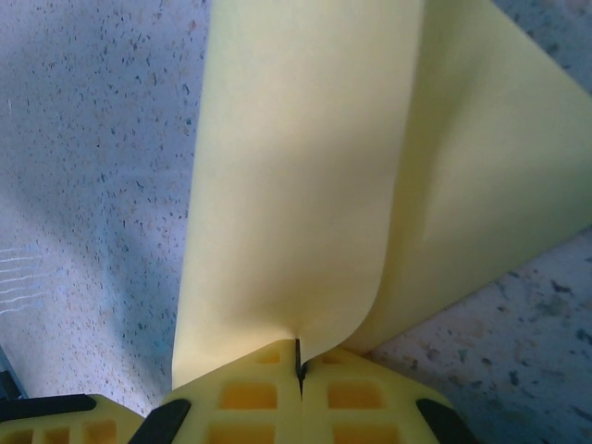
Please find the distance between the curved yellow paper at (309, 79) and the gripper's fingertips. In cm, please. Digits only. 7
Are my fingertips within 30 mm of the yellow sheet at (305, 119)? no
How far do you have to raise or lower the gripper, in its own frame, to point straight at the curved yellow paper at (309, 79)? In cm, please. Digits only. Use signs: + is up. 7
